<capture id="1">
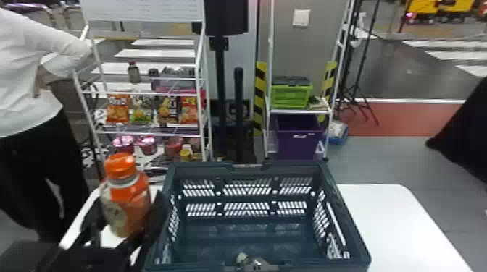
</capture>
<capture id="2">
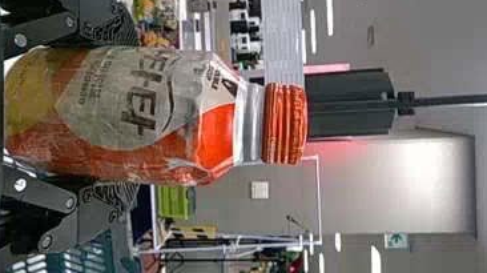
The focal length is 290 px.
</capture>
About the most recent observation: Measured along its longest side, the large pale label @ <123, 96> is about 7.9 cm.
